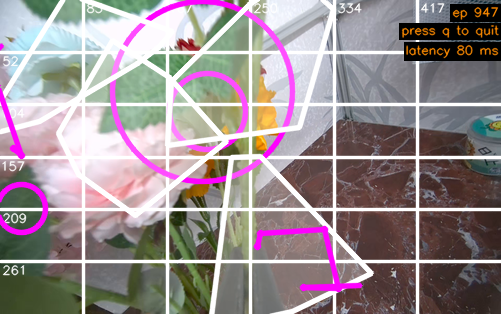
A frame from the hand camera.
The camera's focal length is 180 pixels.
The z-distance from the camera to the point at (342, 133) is 67 cm.
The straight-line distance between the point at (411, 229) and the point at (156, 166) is 47 cm.
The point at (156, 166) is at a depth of 8 cm.
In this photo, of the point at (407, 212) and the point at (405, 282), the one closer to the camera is the point at (405, 282).
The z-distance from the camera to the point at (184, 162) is 10 cm.
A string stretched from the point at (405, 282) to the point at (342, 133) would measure 48 cm.
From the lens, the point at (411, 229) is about 35 cm away.
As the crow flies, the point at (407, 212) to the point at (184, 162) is 47 cm.
